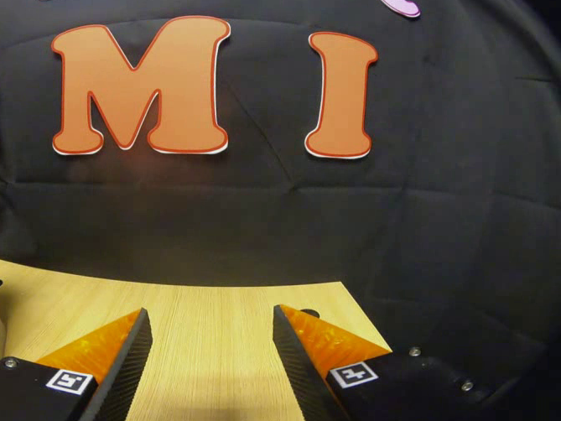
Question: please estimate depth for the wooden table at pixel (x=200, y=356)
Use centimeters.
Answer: around 43.0 centimeters

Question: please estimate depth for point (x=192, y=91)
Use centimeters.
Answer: around 45.0 centimeters

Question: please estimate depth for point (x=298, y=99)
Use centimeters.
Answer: around 51.7 centimeters

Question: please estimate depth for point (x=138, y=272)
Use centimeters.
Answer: around 59.9 centimeters

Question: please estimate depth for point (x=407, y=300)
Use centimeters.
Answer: around 87.5 centimeters

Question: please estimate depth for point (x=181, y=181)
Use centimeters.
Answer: around 52.4 centimeters

